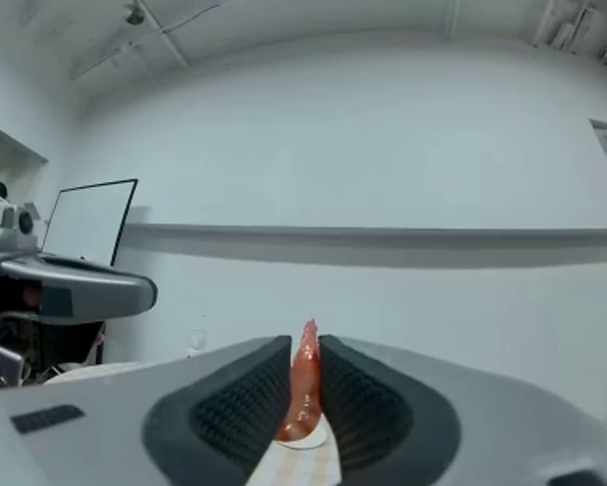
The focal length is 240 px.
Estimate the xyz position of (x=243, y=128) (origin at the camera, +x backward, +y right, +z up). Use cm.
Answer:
(-142.3, -39.0, 73.3)

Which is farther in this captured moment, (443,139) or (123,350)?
(123,350)

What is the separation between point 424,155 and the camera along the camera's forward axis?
3.578 ft

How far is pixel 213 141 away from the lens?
1463mm

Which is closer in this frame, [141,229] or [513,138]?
[513,138]

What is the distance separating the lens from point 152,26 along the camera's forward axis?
1.349 metres

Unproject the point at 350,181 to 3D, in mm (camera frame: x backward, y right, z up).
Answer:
(-1153, 235, 303)

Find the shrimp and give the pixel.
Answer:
(304,394)

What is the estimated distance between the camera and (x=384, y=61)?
1.300 meters

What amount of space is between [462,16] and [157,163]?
2.553m

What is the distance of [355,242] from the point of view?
48.10 inches

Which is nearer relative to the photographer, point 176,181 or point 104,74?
point 176,181

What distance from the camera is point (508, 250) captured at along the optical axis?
100.5 cm

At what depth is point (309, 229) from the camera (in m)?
1.185

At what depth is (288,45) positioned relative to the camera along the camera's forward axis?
1.562m

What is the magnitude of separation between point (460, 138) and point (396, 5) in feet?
3.792

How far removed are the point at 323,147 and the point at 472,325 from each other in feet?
3.842

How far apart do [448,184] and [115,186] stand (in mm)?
2020
